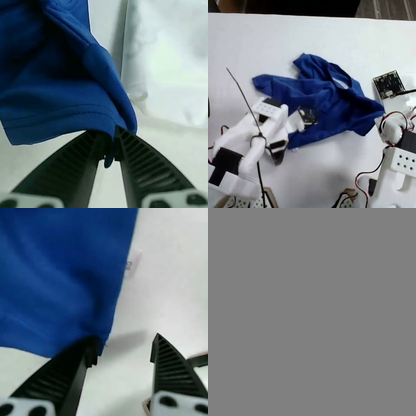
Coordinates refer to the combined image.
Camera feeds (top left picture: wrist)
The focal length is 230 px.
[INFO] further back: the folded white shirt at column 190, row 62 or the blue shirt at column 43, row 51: the folded white shirt
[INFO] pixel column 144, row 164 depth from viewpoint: 98 millimetres
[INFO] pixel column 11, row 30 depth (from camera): 186 millimetres
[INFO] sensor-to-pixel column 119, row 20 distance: 236 millimetres
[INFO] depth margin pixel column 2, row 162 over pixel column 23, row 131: 58 millimetres
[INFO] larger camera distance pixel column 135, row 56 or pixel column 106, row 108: pixel column 135, row 56
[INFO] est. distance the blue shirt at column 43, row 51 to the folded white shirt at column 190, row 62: 144 millimetres
